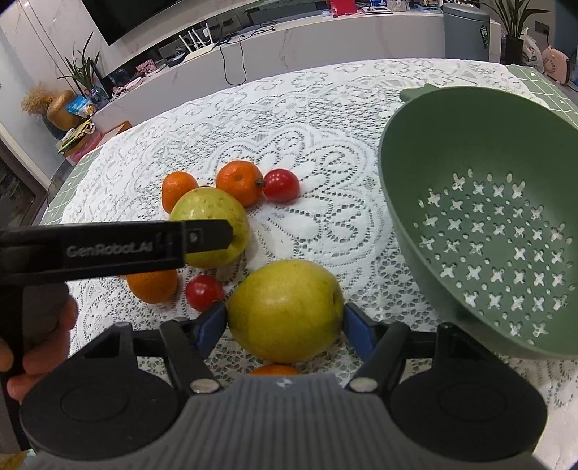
Prompt: How far is the spot at (83,73) from where the picture was taken?
Response: Approx. 127.4 centimetres.

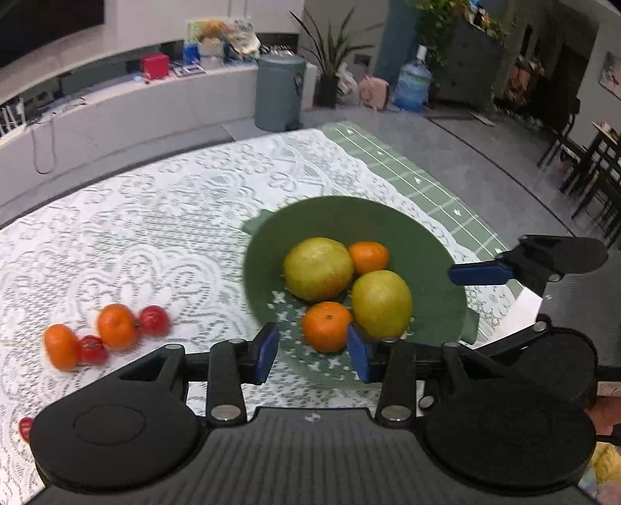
Prompt: How far is the spot at (277,295) from where the picture was taken?
Response: Approx. 29.4 centimetres.

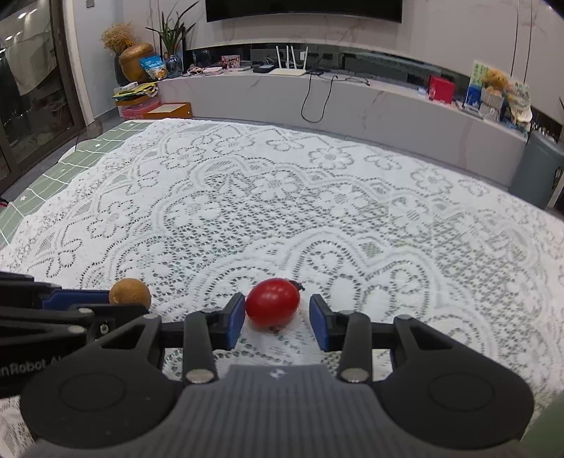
Prompt: How far is the spot at (382,311) from where the picture was taken?
Response: Approx. 17.2 centimetres.

